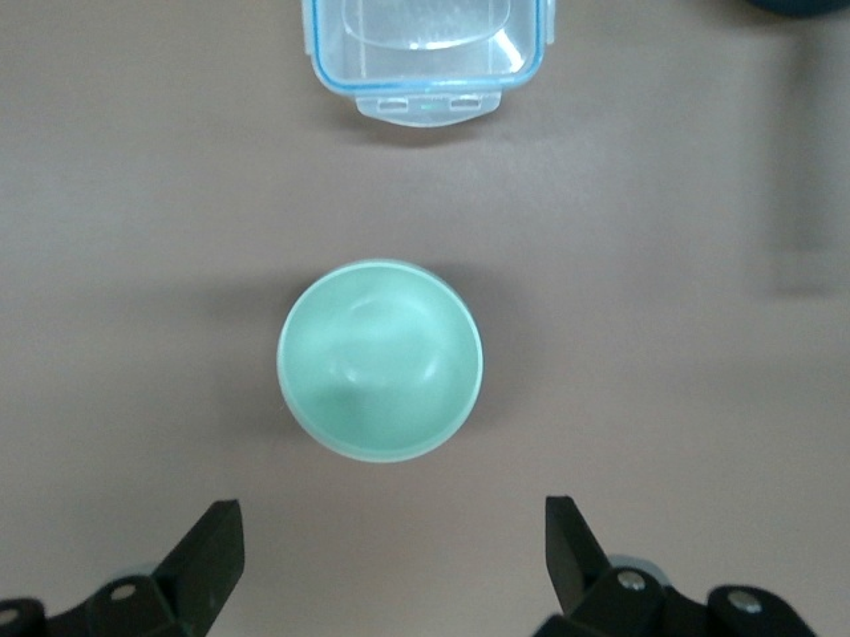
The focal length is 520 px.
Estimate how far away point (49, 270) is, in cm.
37.3
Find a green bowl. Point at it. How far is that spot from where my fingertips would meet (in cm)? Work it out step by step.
Where the fingertips would meet: at (394, 507), depth ≈ 16.4 cm
Green bowl: at (381, 358), depth ≈ 37.1 cm
Ahead = object depth − fingertip depth = 37.1 − 16.4 = 20.7 cm
Right of the fingertips ≈ -2.3 cm
Down from the fingertips ≈ -3.2 cm
Straight-line distance = √(ahead² + right² + down²) = √(20.7² + (-2.3)² + (-3.2)²) = 21.1 cm
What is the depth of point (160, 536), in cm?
40.8
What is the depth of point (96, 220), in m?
0.366
